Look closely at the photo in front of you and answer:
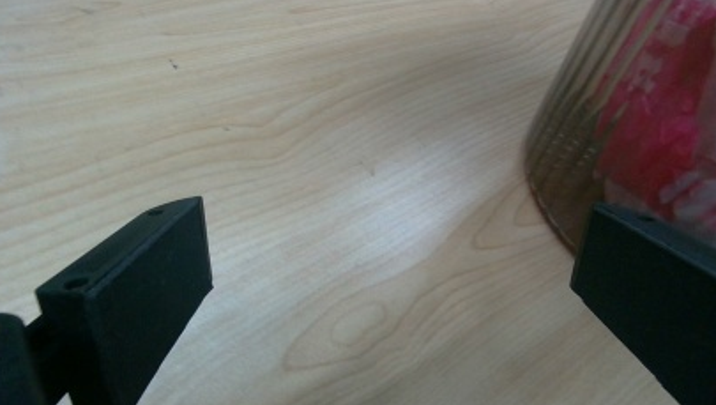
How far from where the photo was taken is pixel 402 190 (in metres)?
0.194

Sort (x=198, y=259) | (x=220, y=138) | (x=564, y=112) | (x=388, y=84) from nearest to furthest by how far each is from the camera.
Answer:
(x=198, y=259), (x=564, y=112), (x=220, y=138), (x=388, y=84)

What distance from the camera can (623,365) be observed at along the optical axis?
5.95 inches

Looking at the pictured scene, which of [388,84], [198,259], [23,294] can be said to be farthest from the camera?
[388,84]

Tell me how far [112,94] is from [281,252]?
14.3 cm

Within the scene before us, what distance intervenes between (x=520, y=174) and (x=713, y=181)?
8.6 centimetres

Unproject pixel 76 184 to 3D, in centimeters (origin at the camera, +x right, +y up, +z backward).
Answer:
(-13.0, 0.8, -17.5)

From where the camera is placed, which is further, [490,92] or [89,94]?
[490,92]

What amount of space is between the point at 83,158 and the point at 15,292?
7.0 centimetres

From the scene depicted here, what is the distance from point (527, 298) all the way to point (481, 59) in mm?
185

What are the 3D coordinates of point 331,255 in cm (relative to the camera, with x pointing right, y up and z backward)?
(-1.2, -2.3, -16.7)

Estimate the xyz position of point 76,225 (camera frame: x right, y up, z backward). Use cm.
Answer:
(-12.1, -1.0, -16.3)

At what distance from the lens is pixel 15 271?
14.8 cm

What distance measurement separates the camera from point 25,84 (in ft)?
0.694

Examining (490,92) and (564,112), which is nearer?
(564,112)

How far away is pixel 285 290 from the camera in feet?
0.508

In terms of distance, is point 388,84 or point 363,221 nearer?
point 363,221

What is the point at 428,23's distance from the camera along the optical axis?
30.2cm

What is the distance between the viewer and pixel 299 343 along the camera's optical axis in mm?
143

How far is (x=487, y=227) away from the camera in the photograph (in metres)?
0.186

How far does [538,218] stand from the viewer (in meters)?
0.192
